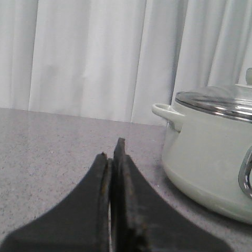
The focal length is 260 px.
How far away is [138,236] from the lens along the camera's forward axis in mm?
63

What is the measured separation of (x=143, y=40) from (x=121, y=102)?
0.192m

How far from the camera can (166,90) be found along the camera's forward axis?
2.576ft

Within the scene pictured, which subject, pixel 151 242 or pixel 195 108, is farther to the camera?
pixel 195 108

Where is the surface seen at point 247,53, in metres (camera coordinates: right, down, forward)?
(0.357, -0.212, 0.767)

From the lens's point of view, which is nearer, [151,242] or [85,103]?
[151,242]

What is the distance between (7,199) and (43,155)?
5.86 inches

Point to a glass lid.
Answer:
(234, 101)

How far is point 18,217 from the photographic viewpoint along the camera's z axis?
28.8 centimetres

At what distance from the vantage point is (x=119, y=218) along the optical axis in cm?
8.8

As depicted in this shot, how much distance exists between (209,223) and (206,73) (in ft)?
1.816

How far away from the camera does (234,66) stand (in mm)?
790

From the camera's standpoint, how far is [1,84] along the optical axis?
0.757 metres

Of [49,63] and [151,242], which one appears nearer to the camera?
[151,242]

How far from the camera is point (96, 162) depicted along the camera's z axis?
120 millimetres

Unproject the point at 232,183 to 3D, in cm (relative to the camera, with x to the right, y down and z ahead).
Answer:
(12.5, 6.7, 31.4)

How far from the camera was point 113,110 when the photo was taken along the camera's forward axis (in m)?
0.800
